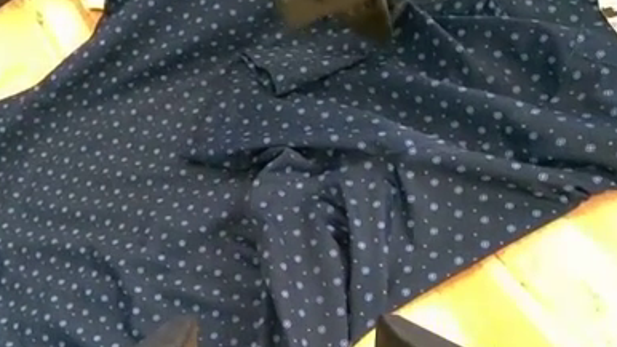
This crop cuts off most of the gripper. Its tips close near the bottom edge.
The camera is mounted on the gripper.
The left-right offset of the dark navy garment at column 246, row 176 with respect to the end effector is 0.3 inches left.
The dark navy garment appears at a camera distance of 15.3 inches.
